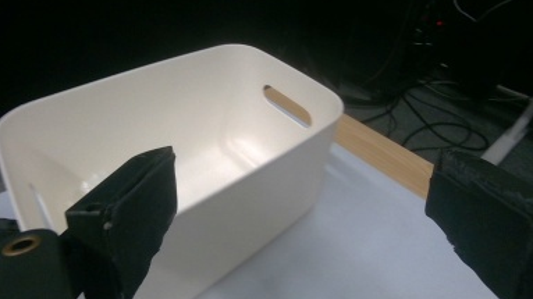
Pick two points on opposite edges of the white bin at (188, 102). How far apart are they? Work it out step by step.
Actual span ≈ 22.6 cm
Edges: (149, 66), (215, 280)
Span in pixels = √((215 − 149)² + (280 − 66)²) = 224 px
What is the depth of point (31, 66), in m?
0.974
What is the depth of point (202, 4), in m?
1.220
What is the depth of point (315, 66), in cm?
156.3
